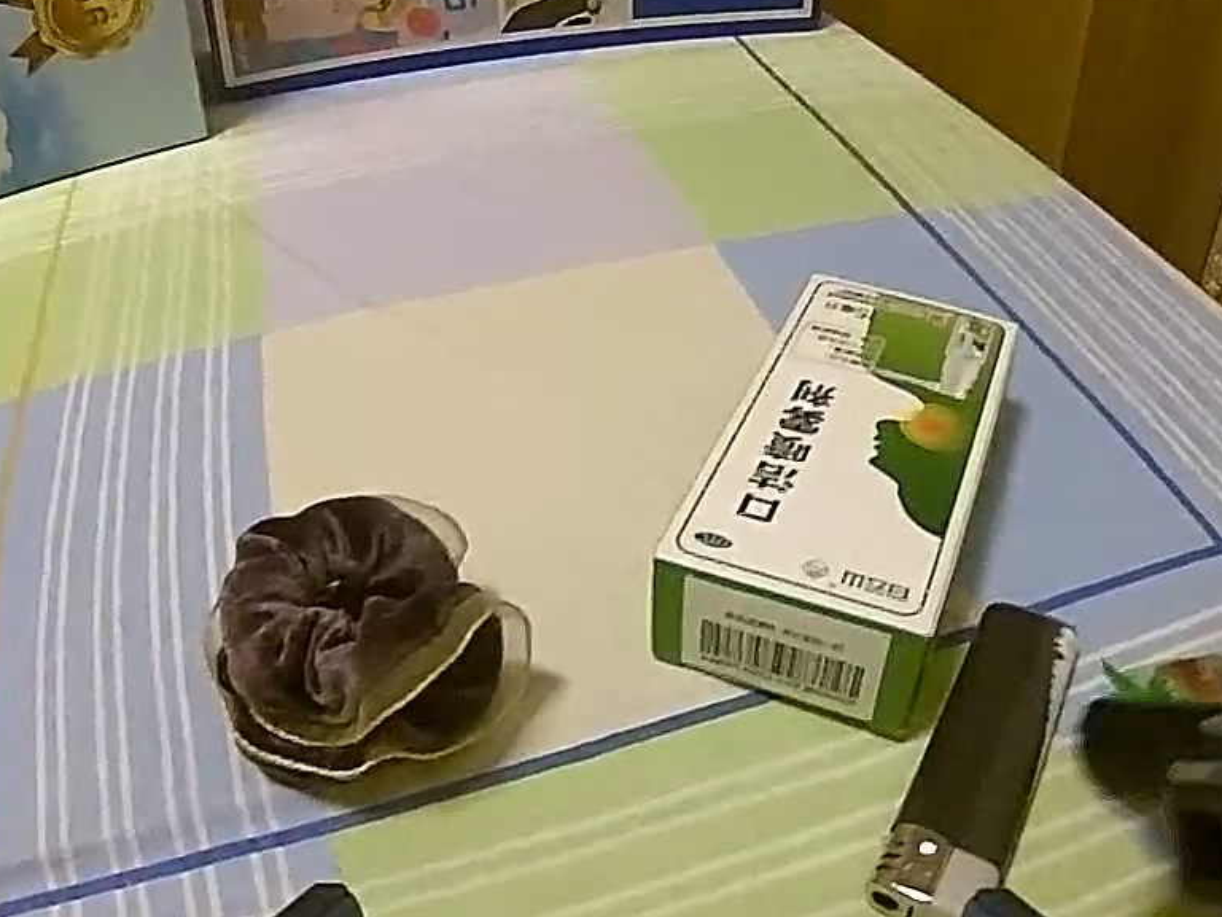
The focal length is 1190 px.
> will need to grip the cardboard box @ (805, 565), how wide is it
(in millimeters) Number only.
55
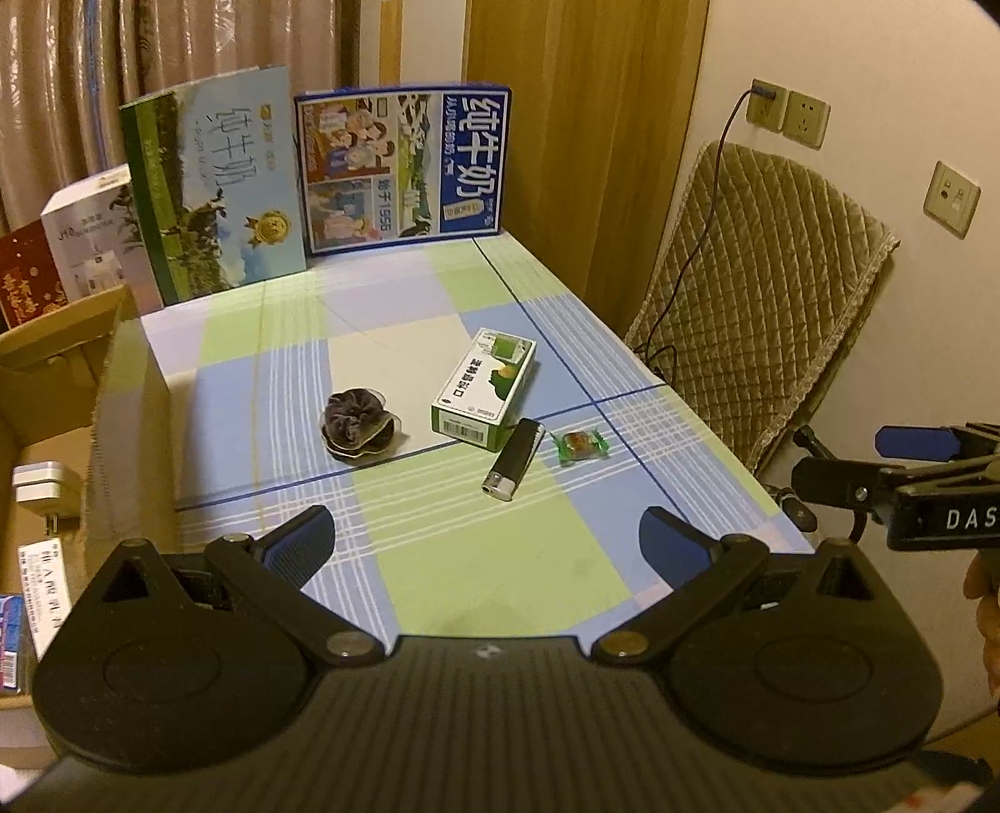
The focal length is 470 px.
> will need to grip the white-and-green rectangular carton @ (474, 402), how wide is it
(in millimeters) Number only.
57
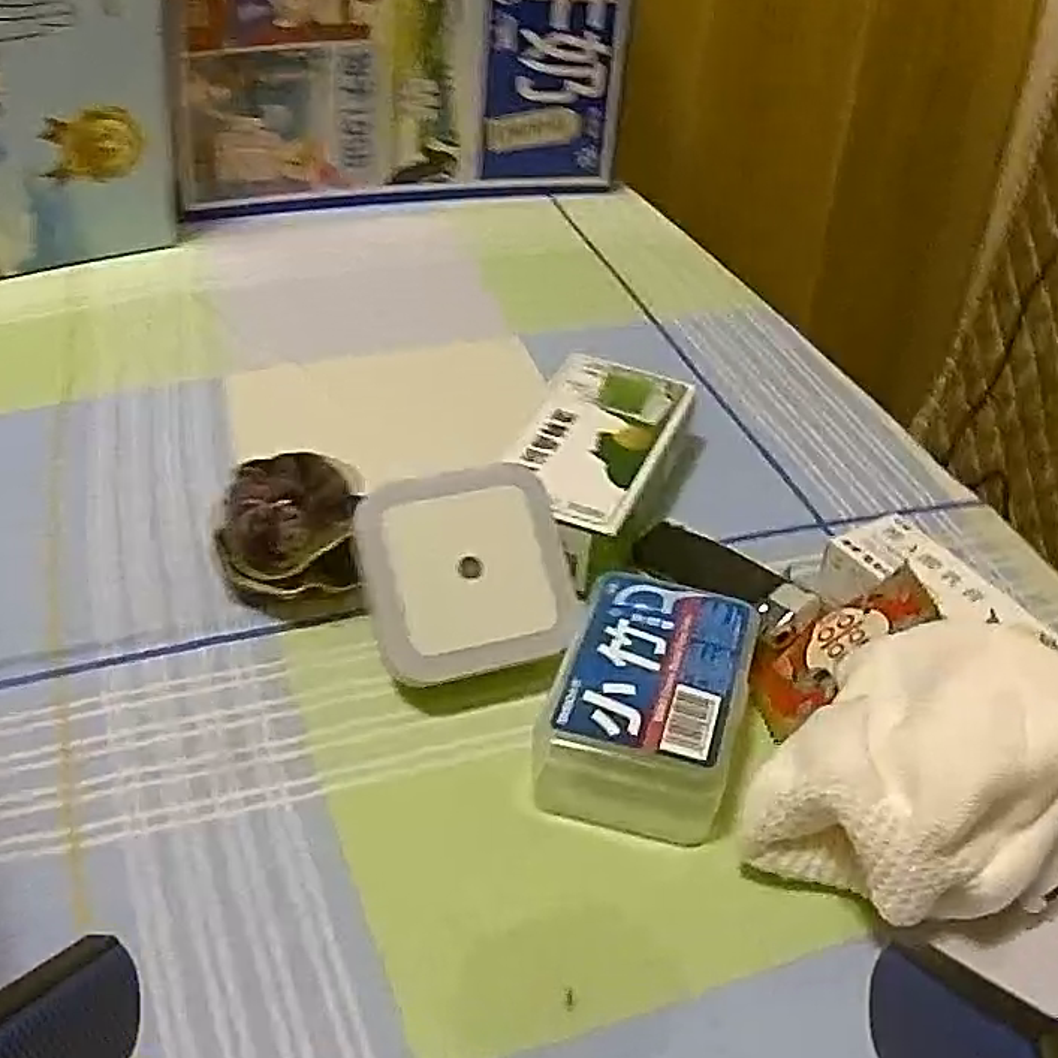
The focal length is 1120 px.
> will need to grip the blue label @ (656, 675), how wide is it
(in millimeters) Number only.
51
